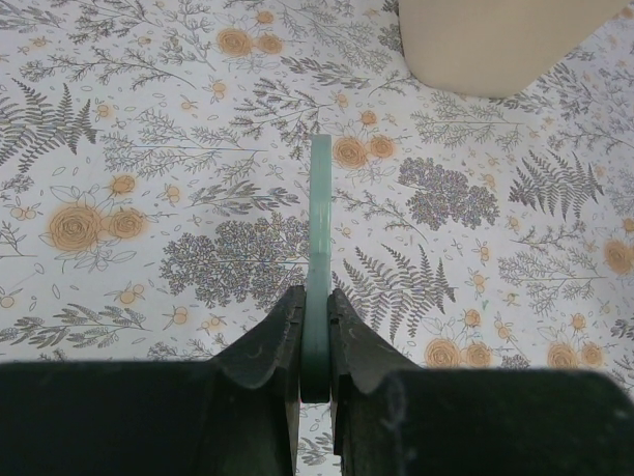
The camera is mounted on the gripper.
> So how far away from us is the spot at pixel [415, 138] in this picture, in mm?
~479 millimeters
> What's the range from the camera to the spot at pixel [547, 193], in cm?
~50.4 centimeters
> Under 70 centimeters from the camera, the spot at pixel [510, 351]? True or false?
True
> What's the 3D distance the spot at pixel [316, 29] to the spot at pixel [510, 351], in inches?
~17.0 inches
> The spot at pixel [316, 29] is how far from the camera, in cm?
~49.4 centimeters
